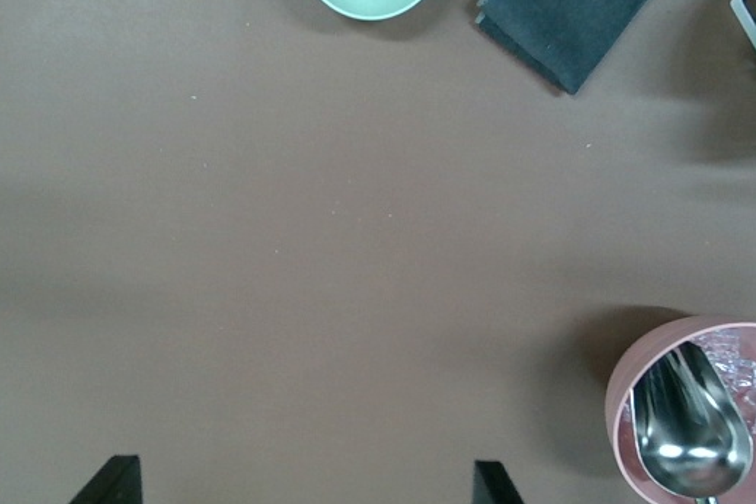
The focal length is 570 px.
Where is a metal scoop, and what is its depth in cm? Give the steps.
Position in the image: (692, 433)
Opposite edges: (671, 491), (752, 442)
Size in pixels = sqrt((752 - 671)**2 + (491 - 442)**2) = 95 px
True size ~ 8.3 cm
Distance = focal length * true size / size in pixels = 570 * 8.3 / 95 = 49.8 cm
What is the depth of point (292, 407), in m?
0.612
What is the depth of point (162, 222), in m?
0.561
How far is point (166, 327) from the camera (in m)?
0.592
